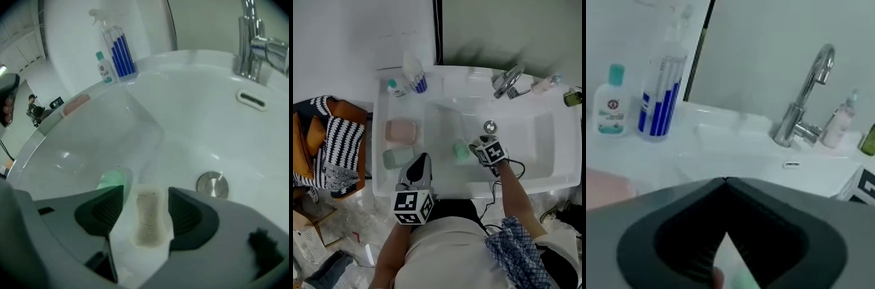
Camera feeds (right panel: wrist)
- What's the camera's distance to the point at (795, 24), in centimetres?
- The point at (795, 24) sits about 53.9 centimetres away.
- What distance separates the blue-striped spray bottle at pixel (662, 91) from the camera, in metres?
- The depth is 0.290 metres.
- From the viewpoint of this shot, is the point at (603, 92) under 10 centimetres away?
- nope
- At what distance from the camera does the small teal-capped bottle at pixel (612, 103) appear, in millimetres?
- Around 269 millimetres.
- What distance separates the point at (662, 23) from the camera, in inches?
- Somewhere near 12.1 inches.
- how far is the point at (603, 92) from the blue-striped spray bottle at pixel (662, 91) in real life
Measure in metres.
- It comes to 0.098 metres.
